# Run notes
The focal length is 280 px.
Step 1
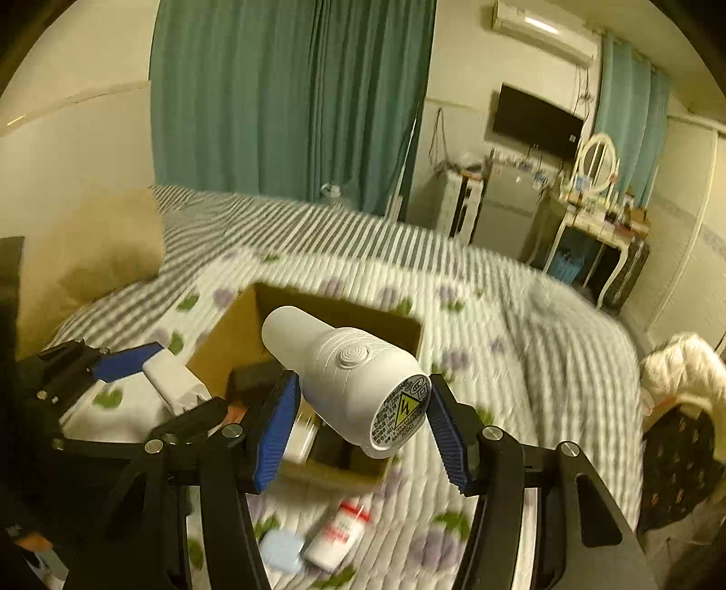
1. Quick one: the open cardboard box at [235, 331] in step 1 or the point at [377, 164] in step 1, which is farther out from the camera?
The point at [377, 164] in step 1
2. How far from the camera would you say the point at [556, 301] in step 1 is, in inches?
18.2 in
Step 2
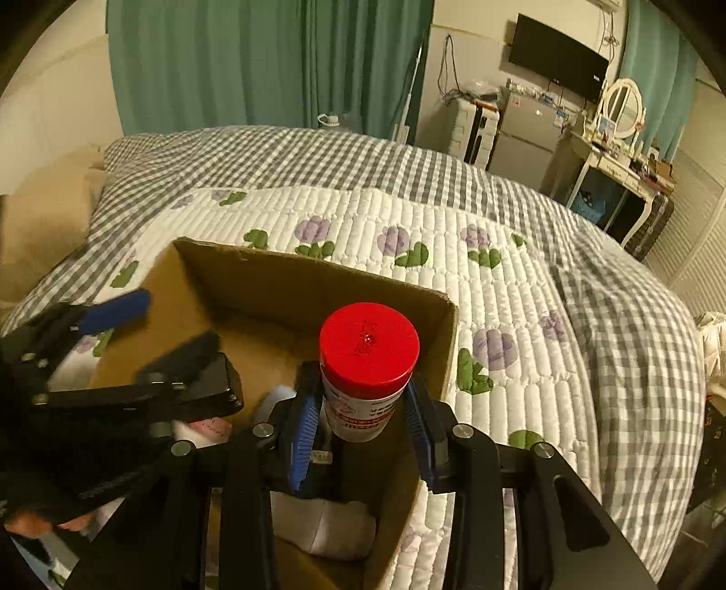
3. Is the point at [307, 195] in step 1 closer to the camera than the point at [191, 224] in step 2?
Nope
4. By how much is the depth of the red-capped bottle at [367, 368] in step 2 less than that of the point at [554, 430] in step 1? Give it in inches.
5.4 in
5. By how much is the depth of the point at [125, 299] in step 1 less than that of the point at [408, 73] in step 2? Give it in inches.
47.8 in
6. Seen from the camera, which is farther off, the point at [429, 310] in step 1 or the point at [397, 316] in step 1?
The point at [429, 310] in step 1
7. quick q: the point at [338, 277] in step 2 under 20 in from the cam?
Yep
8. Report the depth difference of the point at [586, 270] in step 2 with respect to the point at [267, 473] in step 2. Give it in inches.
9.2 in
